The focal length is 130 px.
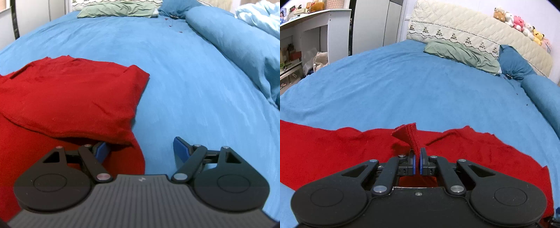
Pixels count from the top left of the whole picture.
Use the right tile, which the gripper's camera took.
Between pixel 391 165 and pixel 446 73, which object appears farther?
pixel 446 73

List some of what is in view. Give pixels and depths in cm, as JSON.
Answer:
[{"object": "green cloth", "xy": [462, 54], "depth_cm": 85.6}, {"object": "blue bed", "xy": [402, 88], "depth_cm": 39.1}]

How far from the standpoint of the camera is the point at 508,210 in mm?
38

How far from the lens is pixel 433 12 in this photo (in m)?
0.991

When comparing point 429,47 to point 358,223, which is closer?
point 358,223

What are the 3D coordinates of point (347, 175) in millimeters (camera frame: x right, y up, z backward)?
(-49, -36, -74)

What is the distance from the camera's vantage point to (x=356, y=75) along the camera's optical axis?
41.0 cm

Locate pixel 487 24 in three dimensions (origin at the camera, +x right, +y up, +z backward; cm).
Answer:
(69.6, 99.9, -91.1)

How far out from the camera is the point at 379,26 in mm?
951

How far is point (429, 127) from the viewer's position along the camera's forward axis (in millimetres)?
279

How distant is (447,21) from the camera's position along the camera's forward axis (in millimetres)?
1011

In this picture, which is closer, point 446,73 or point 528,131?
point 528,131

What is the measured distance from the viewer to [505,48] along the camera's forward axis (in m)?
0.944

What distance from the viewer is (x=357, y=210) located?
41 millimetres

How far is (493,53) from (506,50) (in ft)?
0.539

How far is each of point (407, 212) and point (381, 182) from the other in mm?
26

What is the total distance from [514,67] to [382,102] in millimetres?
1284

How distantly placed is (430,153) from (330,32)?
2.620 feet
